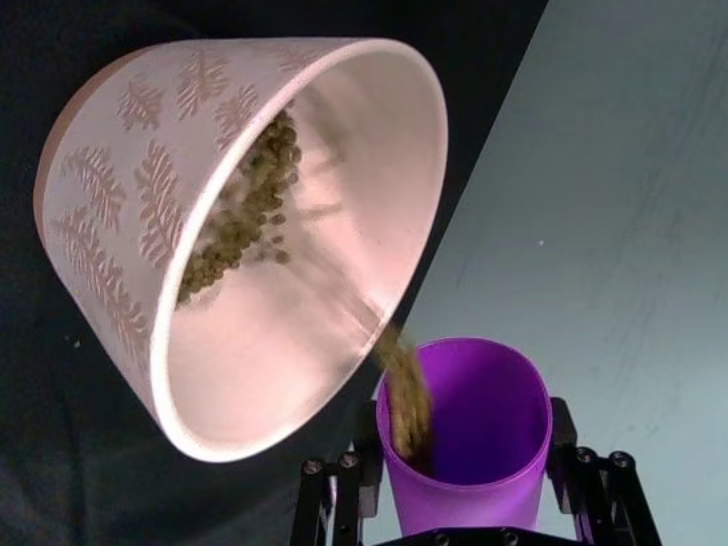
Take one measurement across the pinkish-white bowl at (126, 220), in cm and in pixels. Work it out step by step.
True span ~ 13.0 cm
Edge pixels: (46, 250), (423, 250)
Span in the image = 423 - 46 = 377 px
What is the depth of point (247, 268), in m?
0.216
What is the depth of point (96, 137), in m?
0.127
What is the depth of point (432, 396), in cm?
16.8
